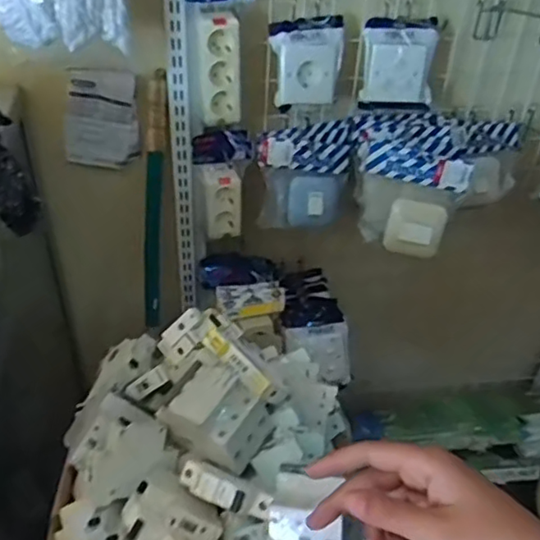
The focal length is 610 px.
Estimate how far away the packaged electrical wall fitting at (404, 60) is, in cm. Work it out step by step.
Edge pixels: (399, 18), (399, 105)
Real size ≈ 14.0 cm
Size in the image = 105 − 18 = 87 px
Distance from the camera = focal length × real size / size in the image = 610 × 14.0 / 87 = 98.2 cm
